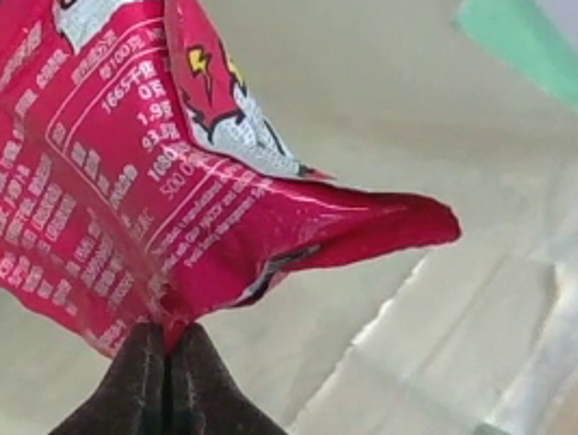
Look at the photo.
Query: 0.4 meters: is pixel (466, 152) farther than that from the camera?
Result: No.
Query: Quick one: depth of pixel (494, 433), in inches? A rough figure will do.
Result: 7 inches.
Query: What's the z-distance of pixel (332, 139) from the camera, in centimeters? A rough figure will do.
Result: 26 centimeters.
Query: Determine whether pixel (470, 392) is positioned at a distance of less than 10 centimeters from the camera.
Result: No.
